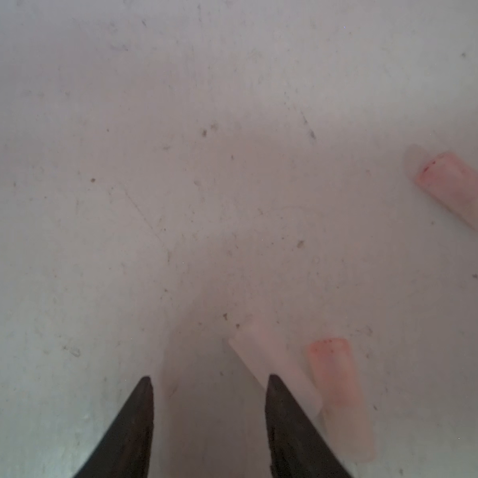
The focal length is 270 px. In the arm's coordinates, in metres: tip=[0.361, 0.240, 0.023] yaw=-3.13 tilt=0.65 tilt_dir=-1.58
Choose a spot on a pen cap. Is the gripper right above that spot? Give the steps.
Pen cap: at (272, 365)
Spot straight below the gripper: (208, 377)
Offset right in the image ~ 0.027 m
Offset up in the image ~ 0.005 m
Image right, in the arm's axes = (cos(yaw), sin(yaw)) = (cos(-3.13), sin(-3.13)) = (-1.000, -0.012)
Image up, in the arm's axes = (-sin(yaw), cos(yaw)) = (0.012, -1.000)
Move = offset right * image right + offset up * image up = 0.027 * (-1.000, -0.012) + 0.005 * (0.012, -1.000) = (-0.027, -0.005) m
Goal = tip + move = (0.361, 0.240) + (-0.027, -0.005) = (0.334, 0.235) m
Length of the move = sqrt((-0.027)**2 + (-0.005)**2) = 0.027 m
Lined up (within 0.02 m)? 0.027 >= 0.02, so no
